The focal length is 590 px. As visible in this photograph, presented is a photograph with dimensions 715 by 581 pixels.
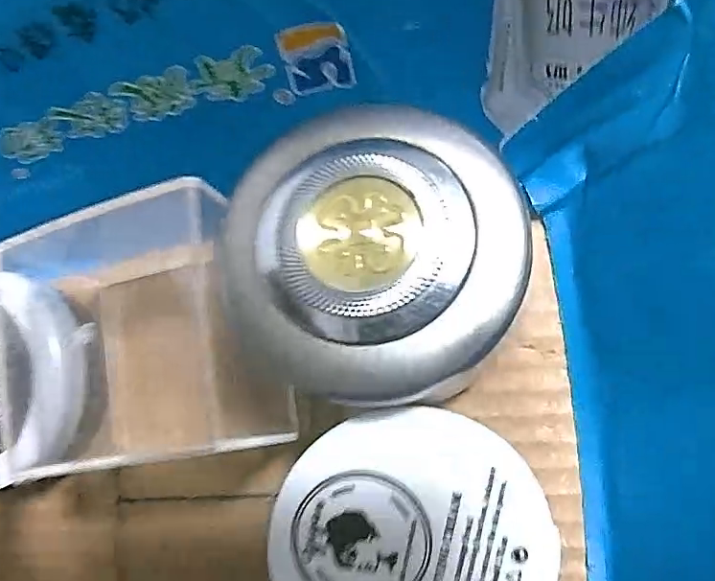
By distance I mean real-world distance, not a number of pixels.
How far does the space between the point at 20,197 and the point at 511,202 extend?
0.144 metres

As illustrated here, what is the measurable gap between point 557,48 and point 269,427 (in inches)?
5.14

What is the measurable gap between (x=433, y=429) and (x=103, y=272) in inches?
5.03

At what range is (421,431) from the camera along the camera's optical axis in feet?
0.398

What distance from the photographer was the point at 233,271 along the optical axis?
12.0 cm

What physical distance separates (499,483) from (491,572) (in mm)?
19

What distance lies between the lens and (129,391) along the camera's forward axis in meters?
0.182

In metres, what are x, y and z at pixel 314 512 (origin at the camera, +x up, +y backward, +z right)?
(-0.048, -0.122, -0.010)

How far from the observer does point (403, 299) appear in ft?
0.368

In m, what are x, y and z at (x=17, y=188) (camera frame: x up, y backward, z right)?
(0.038, -0.161, -0.104)

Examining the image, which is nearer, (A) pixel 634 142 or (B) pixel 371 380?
(B) pixel 371 380

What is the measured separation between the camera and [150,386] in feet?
0.593

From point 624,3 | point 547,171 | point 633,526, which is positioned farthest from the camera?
point 547,171

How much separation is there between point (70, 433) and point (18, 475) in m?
0.021

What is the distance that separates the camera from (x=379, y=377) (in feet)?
0.368

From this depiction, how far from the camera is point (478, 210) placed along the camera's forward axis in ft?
0.376

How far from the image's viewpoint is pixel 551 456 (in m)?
0.152

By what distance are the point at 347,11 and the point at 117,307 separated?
12.1cm

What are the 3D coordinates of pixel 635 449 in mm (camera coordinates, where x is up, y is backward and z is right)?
(-39, -139, 73)

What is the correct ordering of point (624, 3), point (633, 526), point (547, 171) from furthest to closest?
point (547, 171) > point (633, 526) > point (624, 3)

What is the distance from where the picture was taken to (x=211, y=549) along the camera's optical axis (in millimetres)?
166

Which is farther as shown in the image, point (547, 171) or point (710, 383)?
point (547, 171)

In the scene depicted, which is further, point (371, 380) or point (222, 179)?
point (222, 179)
